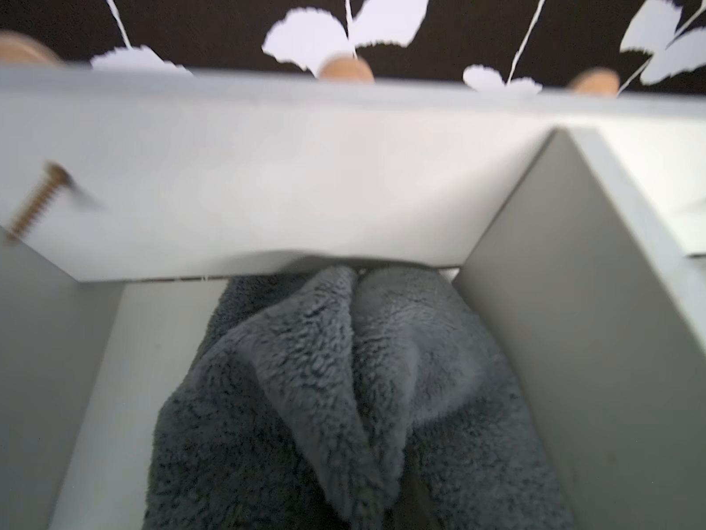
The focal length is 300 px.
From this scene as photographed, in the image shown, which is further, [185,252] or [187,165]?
[185,252]

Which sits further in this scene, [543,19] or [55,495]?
[543,19]

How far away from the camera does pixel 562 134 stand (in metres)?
0.078

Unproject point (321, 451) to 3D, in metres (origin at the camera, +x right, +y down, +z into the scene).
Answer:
(-0.007, 0.039, 0.068)

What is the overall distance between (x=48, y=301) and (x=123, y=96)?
0.314 feet

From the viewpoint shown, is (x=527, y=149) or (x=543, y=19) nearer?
(x=527, y=149)

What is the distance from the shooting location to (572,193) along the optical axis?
0.077 metres

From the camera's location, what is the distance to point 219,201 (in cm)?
9.7

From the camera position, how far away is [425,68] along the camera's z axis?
0.333 meters

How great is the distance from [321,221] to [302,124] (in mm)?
38

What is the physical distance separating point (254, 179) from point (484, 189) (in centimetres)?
7.4

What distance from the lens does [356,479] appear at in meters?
0.067

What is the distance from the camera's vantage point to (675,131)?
0.283 ft

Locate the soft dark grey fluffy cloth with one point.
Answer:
(365, 390)

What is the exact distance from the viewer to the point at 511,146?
0.084m

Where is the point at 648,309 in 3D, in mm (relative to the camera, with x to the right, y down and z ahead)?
(64, 9, 60)

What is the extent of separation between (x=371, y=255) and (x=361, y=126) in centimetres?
6.2

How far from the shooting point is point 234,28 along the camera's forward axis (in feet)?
0.929
